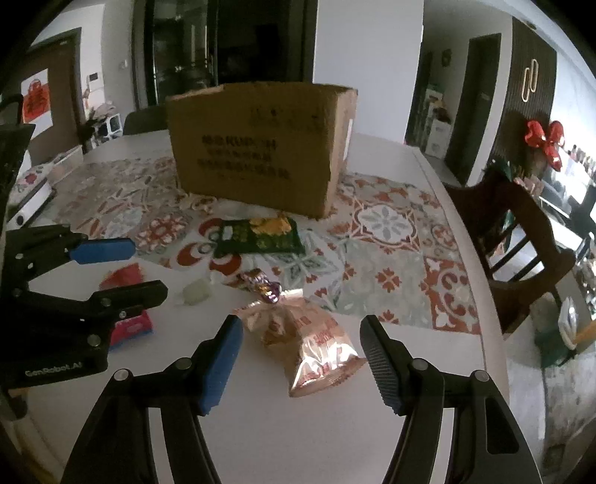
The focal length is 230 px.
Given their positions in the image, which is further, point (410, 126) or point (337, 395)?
point (410, 126)

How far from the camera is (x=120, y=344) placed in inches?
5.69

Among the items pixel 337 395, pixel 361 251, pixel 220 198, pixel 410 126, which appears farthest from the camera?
pixel 410 126

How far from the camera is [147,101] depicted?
1.320 m

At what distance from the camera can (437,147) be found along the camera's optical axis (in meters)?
2.647

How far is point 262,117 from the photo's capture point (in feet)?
0.656

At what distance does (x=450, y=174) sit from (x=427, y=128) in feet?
2.752

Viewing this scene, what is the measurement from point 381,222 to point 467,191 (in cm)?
39.1

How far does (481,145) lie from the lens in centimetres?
167.7

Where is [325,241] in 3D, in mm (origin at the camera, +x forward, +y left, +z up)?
(248, -25, 17)

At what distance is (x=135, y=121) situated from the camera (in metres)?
0.709

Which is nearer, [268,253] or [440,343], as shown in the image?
[440,343]

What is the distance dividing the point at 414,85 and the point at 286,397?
1.474m

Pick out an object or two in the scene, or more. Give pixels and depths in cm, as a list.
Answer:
- small foil-wrapped sweet (261, 285): 17.3 cm
- shiny pinkish bag (309, 339): 13.0 cm

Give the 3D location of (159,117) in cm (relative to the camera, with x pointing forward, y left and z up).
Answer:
(68.7, 59.1, 57.7)

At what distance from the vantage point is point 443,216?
11.94 inches

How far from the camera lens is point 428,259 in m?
0.236

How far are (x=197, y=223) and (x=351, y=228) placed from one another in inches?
7.37
